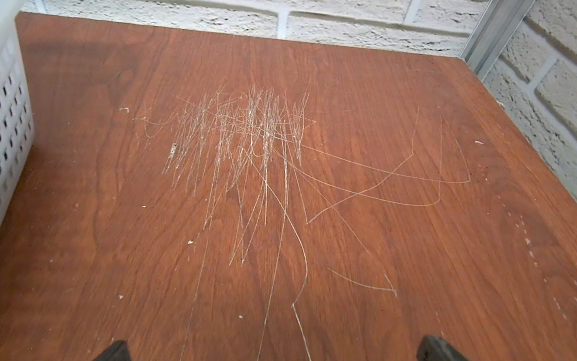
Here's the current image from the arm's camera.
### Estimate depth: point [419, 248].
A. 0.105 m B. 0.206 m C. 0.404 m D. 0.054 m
B.

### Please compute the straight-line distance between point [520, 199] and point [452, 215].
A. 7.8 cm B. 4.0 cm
A.

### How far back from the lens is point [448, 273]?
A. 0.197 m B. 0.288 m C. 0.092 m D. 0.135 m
A.

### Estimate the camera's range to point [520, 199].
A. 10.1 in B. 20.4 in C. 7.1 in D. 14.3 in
A.

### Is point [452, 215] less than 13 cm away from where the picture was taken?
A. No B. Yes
A.

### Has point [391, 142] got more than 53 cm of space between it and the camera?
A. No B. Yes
A.

